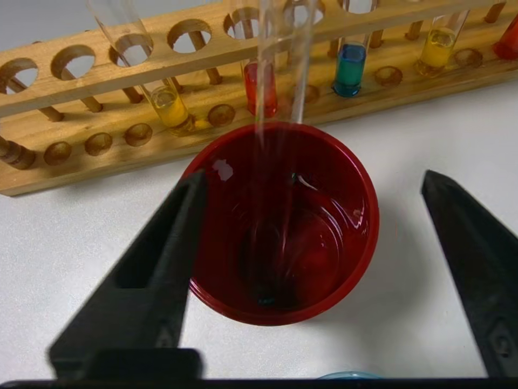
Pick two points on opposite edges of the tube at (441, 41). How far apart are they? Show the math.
True size: about 1.8 cm
Opposite edges: (428, 35), (453, 46)
Size in pixels = sqrt((453 - 428)^2 + (46 - 35)^2) = 27 px
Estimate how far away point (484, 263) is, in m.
0.084
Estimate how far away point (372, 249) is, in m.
0.127
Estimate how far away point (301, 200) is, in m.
0.207
